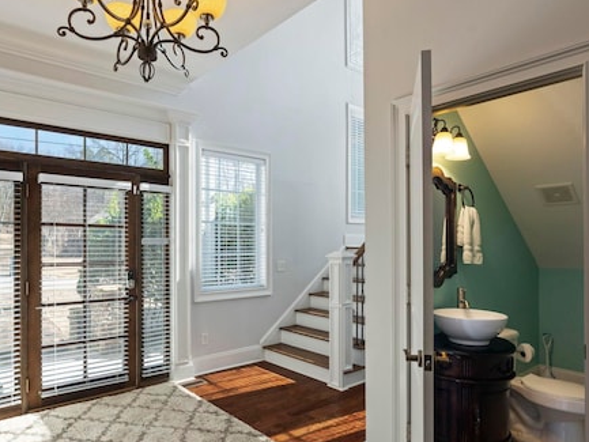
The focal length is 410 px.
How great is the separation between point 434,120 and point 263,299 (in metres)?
2.67

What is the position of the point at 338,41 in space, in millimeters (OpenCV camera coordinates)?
(559, -2401, 5733)

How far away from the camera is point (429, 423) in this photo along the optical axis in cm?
157

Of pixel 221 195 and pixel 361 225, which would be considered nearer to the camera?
pixel 221 195

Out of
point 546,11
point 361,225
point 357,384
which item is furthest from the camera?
point 361,225

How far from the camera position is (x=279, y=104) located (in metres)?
4.92

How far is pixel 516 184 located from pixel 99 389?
155 inches

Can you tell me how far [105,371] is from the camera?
343 centimetres

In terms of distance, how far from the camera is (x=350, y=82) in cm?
586

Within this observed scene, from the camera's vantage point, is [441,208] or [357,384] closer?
[441,208]

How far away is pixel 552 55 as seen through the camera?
5.65 ft

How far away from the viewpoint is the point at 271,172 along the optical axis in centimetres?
481

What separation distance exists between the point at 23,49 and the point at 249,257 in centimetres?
282

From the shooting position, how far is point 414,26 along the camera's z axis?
225 cm

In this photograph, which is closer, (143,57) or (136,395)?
(143,57)

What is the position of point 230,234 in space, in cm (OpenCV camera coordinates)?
(-72, 16, 449)

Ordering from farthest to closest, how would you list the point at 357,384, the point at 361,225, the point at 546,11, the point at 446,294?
the point at 361,225 > the point at 357,384 > the point at 446,294 > the point at 546,11

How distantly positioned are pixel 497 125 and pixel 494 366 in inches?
72.6

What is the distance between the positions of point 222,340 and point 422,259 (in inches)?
124

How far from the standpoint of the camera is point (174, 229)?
389 cm

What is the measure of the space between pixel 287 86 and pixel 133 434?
3994 millimetres

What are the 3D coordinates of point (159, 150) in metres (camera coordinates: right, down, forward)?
(-1.31, -0.68, 3.91)

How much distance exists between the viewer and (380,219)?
2392 millimetres
